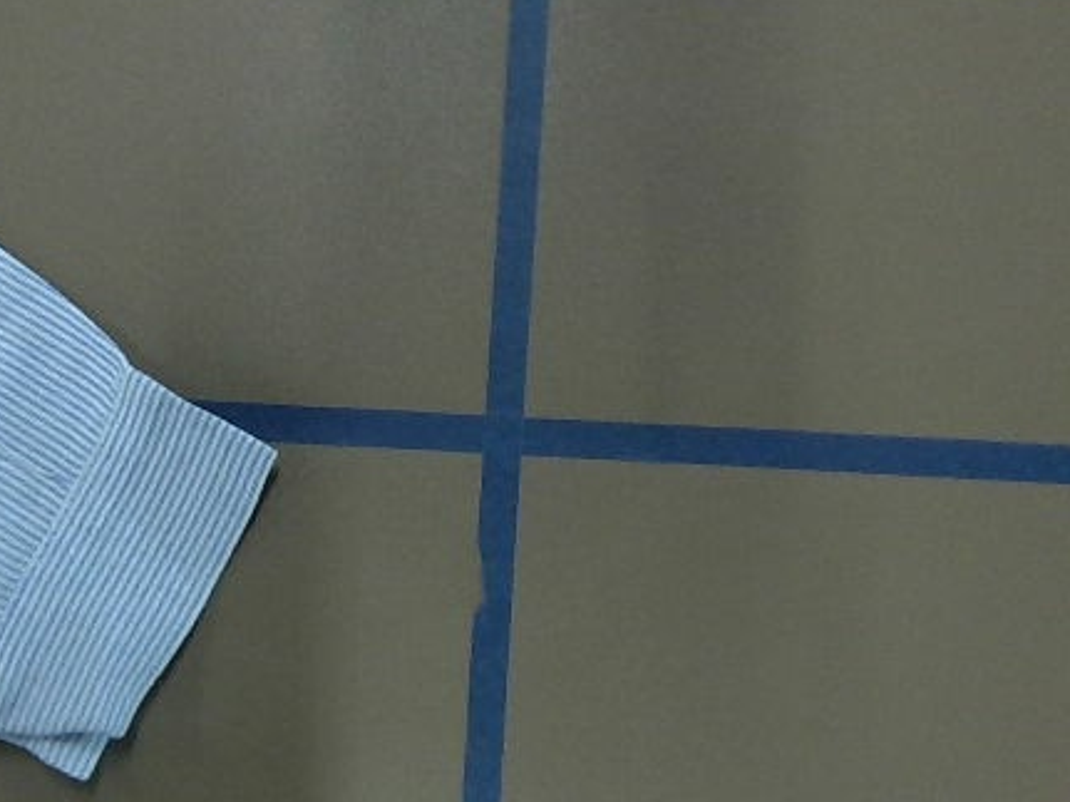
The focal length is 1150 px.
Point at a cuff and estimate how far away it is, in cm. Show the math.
Location: (145, 535)
Opposite edges: (34, 752), (204, 413)
Apparent span = sqrt((204 - 34)**2 + (752 - 413)**2) = 379 px
Physical span ~ 9.8 cm
Depth = focal length * physical span / apparent span = 1150 * 9.8 / 379 = 29.7 cm
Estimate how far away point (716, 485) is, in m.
0.295
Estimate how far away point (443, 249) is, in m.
0.298
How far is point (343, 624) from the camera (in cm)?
29.9
